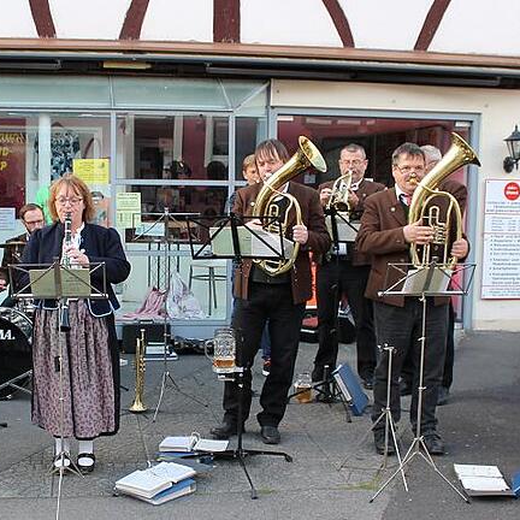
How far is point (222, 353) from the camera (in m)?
5.223
